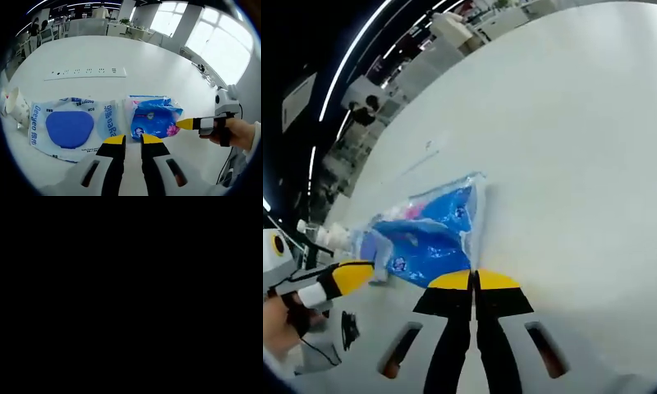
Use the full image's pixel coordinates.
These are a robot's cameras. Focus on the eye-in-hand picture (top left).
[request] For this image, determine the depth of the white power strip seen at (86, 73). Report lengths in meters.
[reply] About 0.233 meters from the camera.
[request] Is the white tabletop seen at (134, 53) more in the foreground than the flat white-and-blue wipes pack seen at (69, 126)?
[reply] no
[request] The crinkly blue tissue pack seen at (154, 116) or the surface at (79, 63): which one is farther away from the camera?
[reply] That would be the surface at (79, 63).
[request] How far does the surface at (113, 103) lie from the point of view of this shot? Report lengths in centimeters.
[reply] 17.3 centimeters, roughly.
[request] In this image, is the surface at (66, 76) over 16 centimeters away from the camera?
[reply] yes
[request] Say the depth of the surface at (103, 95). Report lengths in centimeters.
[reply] It's 20.1 centimeters away.
